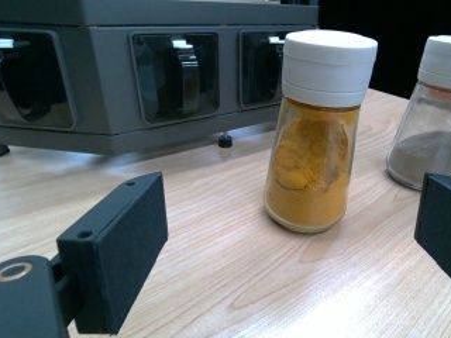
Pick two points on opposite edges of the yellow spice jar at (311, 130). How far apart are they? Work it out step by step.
Actual size ≈ 5.0 cm
Edge pixels: (277, 126), (355, 136)
Size in pixels = √((355 - 277)² + (136 - 126)²) = 79 px
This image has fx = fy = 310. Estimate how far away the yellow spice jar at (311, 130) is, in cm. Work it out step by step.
Distance = focal length · actual size / size in pixels = 310 · 5.0 / 79 = 19.6 cm
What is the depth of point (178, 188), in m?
0.265
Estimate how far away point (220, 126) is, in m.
0.327
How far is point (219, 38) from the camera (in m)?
0.284
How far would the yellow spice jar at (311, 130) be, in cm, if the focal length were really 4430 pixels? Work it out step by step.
Distance = focal length · actual size / size in pixels = 4430 · 5.0 / 79 = 280.4 cm
